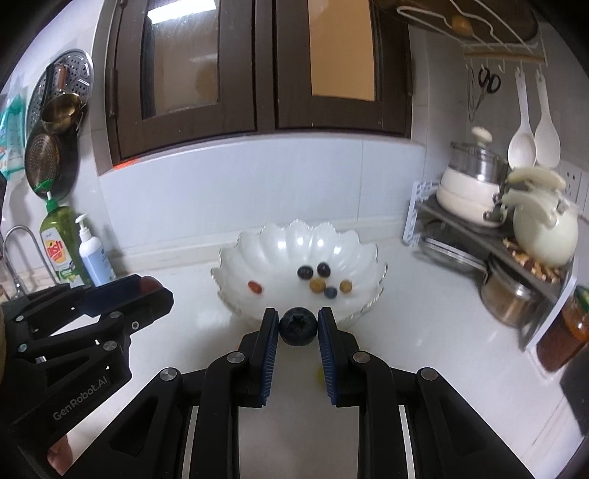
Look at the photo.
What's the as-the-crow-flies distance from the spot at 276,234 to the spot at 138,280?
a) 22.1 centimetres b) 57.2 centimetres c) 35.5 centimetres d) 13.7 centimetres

c)

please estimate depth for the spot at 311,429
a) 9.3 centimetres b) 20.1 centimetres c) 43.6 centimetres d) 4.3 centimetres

b)

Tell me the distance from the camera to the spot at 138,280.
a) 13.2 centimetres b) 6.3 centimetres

a)

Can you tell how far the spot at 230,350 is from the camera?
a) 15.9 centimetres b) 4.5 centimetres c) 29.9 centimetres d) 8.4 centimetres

c)

